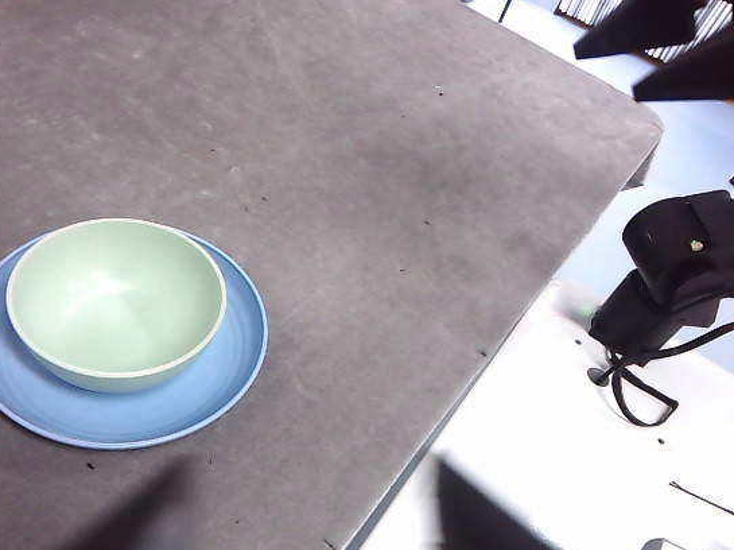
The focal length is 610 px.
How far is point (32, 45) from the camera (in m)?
0.66
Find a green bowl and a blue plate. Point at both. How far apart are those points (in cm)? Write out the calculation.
Green bowl: at (116, 301), depth ≈ 46.2 cm
Blue plate: at (70, 415), depth ≈ 39.9 cm
Offset in the image plane ≈ 7.7 cm
Depth offset = 46.2 − 39.9 = 6.3 cm
Distance = √(offset in the image plane² + depth offset²) = √(7.7² + 6.3²) = 9.9 cm
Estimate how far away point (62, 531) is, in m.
0.36
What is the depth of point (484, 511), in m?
0.09
